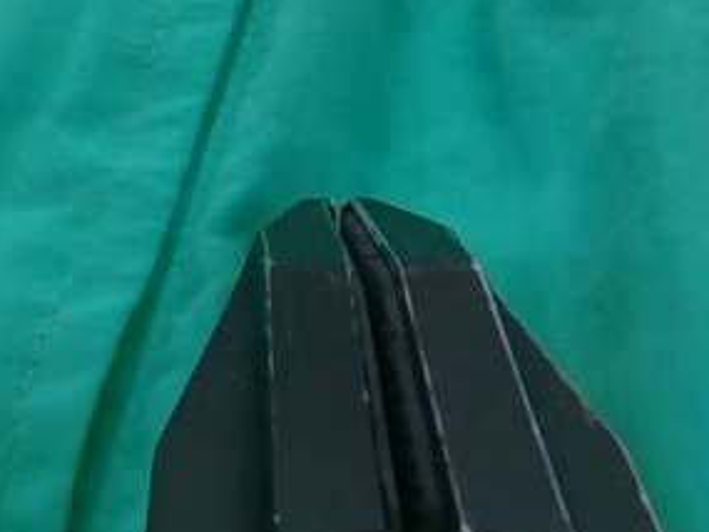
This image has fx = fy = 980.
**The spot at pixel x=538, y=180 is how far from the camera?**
Depth: 11.1 centimetres.

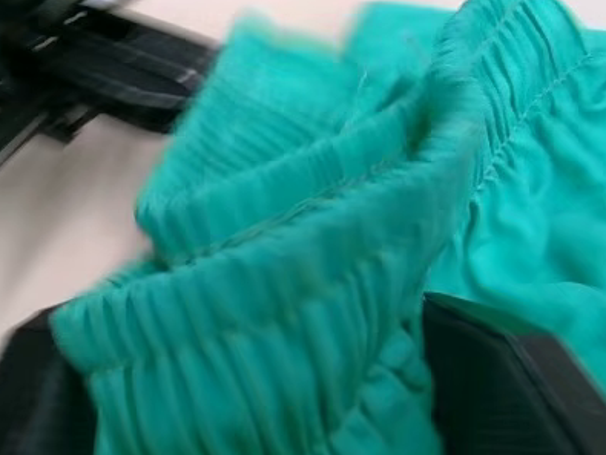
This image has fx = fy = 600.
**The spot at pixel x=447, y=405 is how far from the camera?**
Depth: 7.9 centimetres.

